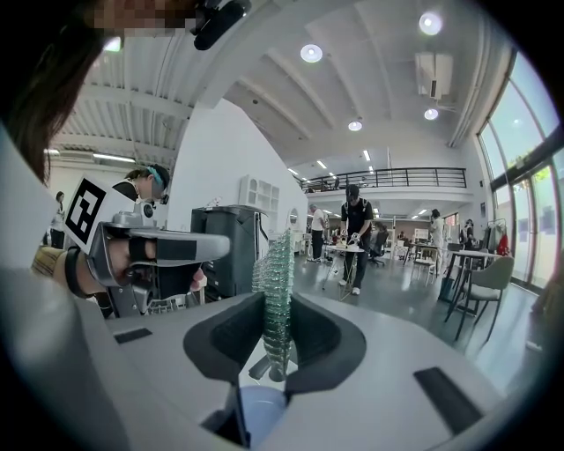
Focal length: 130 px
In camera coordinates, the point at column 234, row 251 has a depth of 1.21 m.
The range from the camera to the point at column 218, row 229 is 1.26 m.
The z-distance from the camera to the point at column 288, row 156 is 6.48 m.
